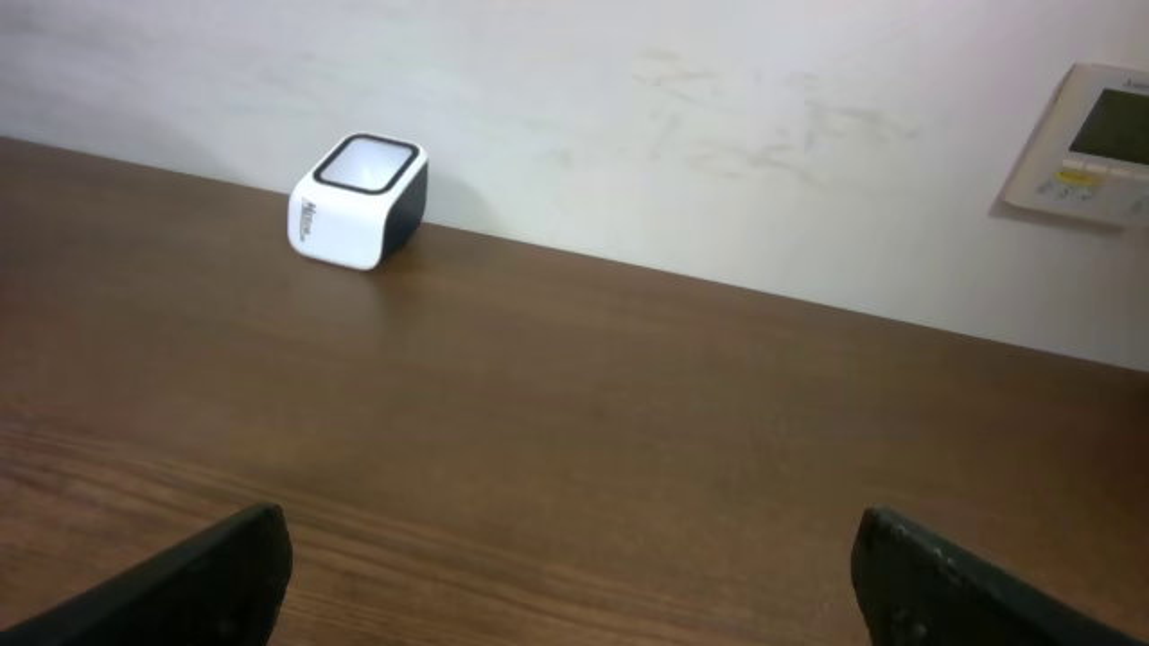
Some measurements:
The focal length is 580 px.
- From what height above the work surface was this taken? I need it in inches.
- 9.6 in
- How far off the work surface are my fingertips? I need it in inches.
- 6.6 in
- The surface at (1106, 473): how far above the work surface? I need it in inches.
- 0.0 in
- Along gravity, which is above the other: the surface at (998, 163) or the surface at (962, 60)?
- The surface at (962, 60)
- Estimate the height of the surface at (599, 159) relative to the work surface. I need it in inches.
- 4.0 in
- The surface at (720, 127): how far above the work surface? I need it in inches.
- 6.1 in
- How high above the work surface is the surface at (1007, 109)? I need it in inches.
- 8.5 in
